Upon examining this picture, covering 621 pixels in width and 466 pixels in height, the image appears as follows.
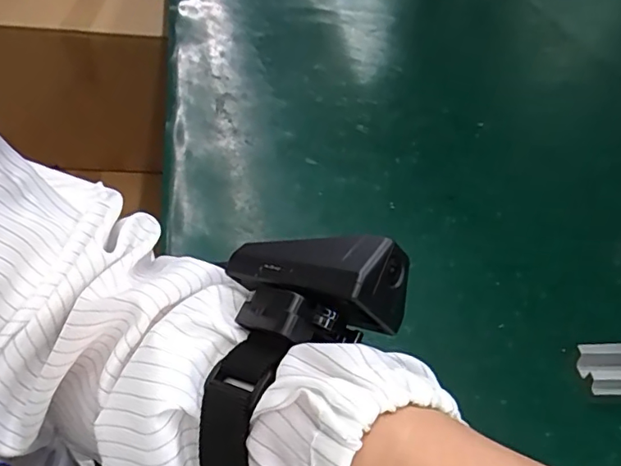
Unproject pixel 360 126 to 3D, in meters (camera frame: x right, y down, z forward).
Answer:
(0.054, -0.114, 0.571)

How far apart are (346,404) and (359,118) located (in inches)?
18.14

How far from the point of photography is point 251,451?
0.555 feet

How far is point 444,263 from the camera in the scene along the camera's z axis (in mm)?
419

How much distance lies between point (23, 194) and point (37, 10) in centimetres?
91.1

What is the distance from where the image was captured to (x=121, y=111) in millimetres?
982

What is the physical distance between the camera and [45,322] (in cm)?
22.7

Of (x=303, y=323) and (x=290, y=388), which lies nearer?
(x=290, y=388)

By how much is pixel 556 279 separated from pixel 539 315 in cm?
4.5

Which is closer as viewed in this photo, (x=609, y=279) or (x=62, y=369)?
(x=62, y=369)

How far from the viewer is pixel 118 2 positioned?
1.003 meters

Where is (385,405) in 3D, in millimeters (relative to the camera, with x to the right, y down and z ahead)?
(22, 49, 152)

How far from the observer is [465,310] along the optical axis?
0.389 m

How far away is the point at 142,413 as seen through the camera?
0.183 m

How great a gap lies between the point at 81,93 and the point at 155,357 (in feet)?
3.073

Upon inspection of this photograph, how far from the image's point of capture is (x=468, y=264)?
0.419m

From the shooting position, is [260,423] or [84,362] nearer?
[260,423]

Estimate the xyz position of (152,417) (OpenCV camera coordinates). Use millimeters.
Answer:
(-52, 61, 178)

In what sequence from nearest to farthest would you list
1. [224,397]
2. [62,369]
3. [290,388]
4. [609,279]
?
[290,388] < [224,397] < [62,369] < [609,279]

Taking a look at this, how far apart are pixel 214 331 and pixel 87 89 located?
919mm

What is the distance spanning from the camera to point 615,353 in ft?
1.133

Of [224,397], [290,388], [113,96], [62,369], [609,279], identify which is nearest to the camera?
[290,388]

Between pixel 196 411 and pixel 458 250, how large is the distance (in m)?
0.293
